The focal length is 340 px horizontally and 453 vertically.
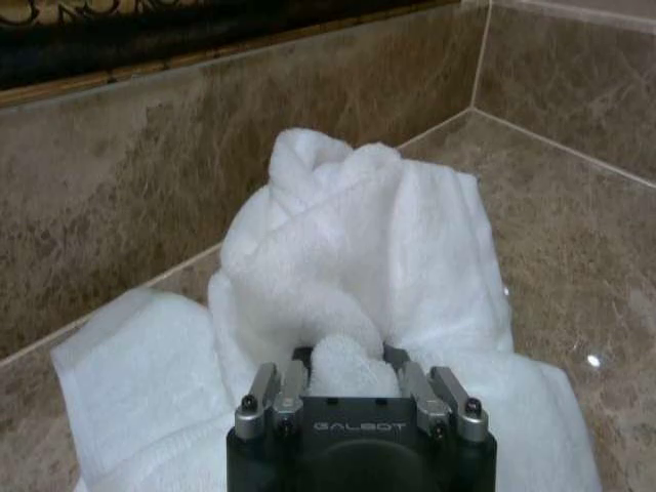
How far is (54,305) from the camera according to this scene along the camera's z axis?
9.22 inches

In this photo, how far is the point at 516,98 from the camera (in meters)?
0.460

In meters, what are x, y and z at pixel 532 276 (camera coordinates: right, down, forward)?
(0.177, 0.017, 0.291)

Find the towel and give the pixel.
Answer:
[349,277]

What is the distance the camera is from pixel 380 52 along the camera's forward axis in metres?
0.349

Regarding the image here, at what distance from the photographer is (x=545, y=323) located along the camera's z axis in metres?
0.259

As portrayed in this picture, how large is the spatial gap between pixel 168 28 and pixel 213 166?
0.267 feet

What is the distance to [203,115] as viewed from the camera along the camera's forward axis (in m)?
0.255

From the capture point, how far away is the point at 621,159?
1.279 feet

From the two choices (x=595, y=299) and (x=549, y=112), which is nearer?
(x=595, y=299)

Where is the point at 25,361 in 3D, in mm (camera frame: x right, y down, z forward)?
(-208, 56, 227)

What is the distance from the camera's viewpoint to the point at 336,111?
0.338 metres

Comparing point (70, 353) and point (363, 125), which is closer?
point (70, 353)

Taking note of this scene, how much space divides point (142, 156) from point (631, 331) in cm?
38.1

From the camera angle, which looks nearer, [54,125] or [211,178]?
[54,125]

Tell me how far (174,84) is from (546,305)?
0.314 m

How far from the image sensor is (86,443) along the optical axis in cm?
18.6

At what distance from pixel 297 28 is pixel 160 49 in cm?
11.6
